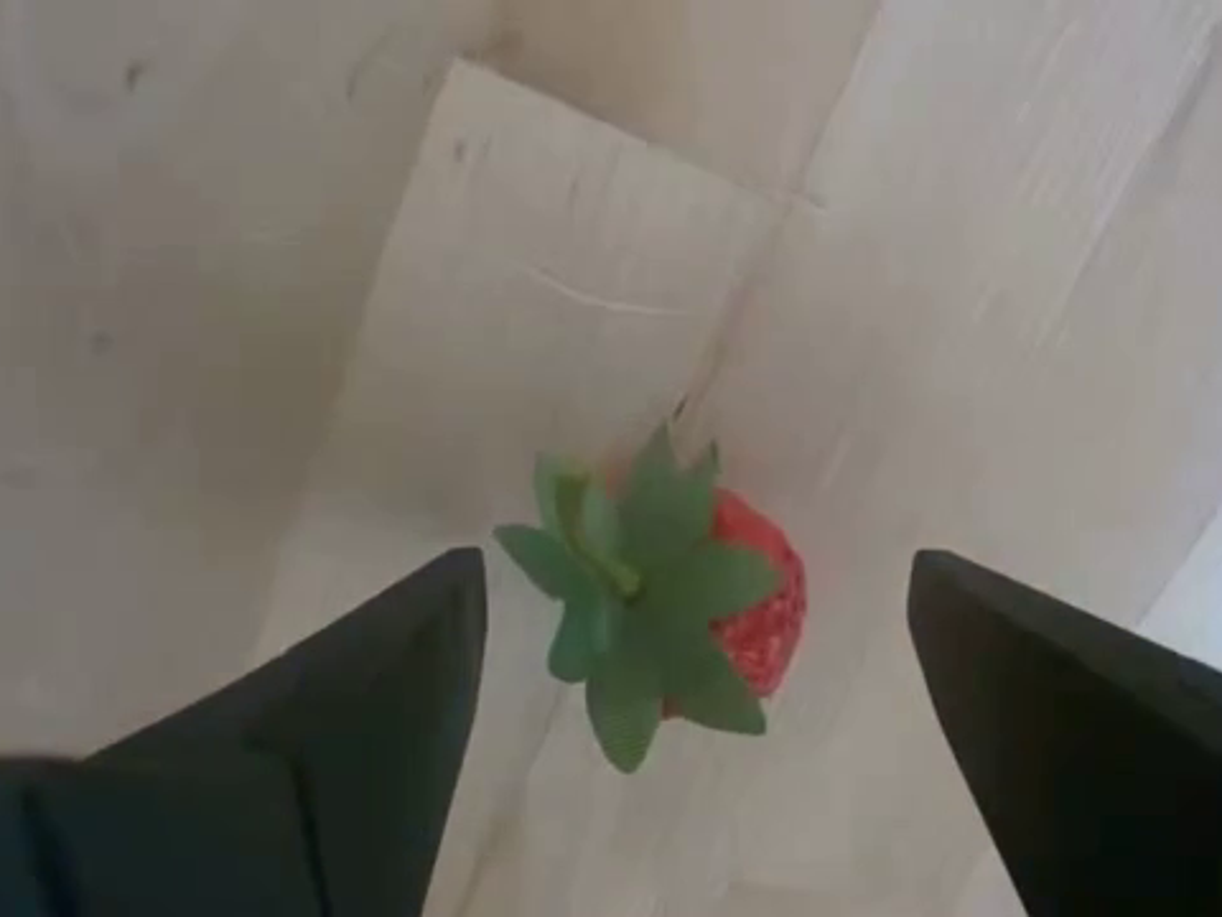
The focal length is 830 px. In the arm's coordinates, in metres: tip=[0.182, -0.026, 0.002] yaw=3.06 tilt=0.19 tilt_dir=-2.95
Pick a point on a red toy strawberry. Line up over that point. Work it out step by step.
Red toy strawberry: pixel (670, 569)
Going straight down, the gripper lands at: (688, 599)
Offset right in the picture: about -0.005 m
Offset up in the picture: about 0.008 m
Picture right, in the arm's axes = (cos(yaw), sin(yaw)) = (cos(3.06), sin(3.06)) = (-0.997, 0.082)
Picture up, in the arm's axes = (-sin(yaw), cos(yaw)) = (-0.082, -0.997)
Move = offset right * picture right + offset up * picture up = -0.005 * (-0.997, 0.082) + 0.008 * (-0.082, -0.997) = (0.004, -0.008) m
Goal = tip + move = (0.182, -0.026) + (0.004, -0.008) = (0.186, -0.034) m
Distance to move = sqrt(0.004^2 + (-0.008)^2) = 0.009 m
Already lined up (within 0.02 m)? 0.009 < 0.02, so yes
